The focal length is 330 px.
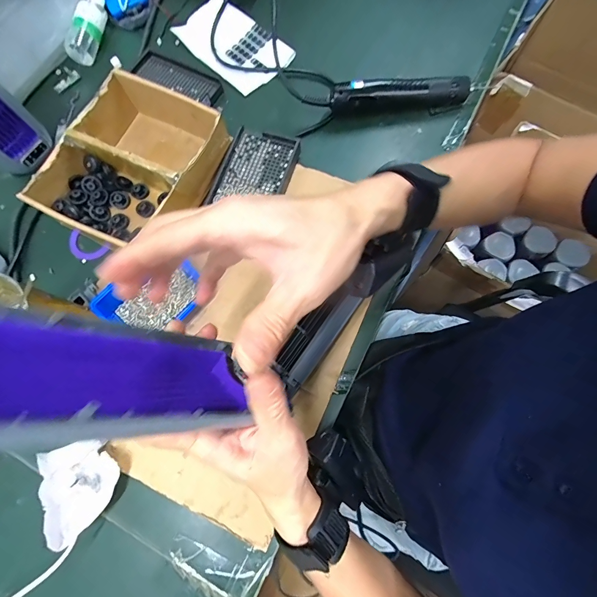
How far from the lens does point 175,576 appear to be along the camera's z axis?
0.333m

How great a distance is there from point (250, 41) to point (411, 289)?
60.2cm

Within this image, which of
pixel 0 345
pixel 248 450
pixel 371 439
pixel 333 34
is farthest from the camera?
pixel 333 34

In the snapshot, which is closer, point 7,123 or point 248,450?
point 248,450

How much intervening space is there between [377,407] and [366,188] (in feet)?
0.999

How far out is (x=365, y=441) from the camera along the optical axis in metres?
0.408

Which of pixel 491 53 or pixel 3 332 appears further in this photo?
pixel 491 53

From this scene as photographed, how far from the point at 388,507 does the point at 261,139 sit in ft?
1.649

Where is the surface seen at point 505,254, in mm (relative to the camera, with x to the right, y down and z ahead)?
(532, -113, 840)

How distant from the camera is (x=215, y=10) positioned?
536 millimetres

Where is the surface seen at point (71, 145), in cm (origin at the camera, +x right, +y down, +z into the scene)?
(-28.2, -19.0, 40.6)

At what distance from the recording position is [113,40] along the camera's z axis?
53.8cm

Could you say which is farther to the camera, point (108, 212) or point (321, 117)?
point (321, 117)

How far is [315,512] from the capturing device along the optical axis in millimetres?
236

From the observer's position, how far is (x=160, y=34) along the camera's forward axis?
1.730 feet

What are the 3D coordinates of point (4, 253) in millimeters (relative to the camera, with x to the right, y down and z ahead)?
(-391, -60, 434)

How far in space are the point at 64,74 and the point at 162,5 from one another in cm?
20.2

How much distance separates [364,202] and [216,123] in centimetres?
29.2

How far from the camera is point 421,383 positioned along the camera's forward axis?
380 mm

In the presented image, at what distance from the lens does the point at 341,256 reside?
0.167 meters

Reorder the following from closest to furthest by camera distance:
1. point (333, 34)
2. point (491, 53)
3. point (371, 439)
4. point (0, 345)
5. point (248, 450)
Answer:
point (0, 345), point (248, 450), point (371, 439), point (491, 53), point (333, 34)

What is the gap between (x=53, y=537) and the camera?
1.010ft

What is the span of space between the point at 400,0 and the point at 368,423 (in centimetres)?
83.8
